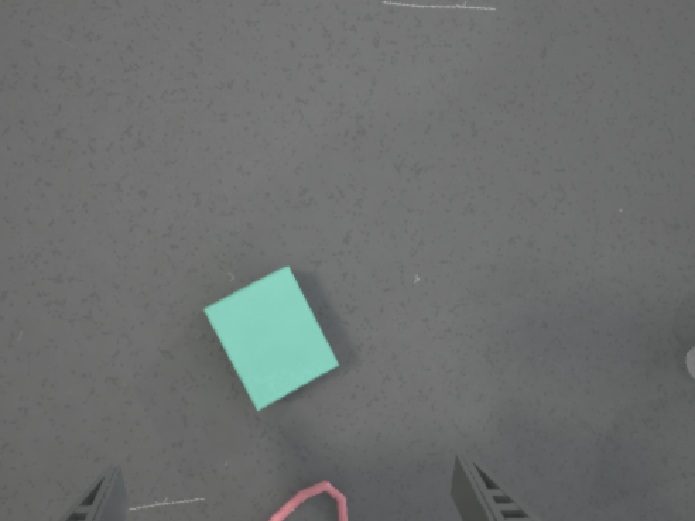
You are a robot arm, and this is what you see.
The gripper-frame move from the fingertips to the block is 0.4 cm left, 0.7 cm up and 5.5 cm forward.
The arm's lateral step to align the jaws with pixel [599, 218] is 13.7 cm right.
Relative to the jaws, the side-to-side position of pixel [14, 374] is 9.4 cm left.
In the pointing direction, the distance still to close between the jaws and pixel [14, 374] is 5.4 cm.
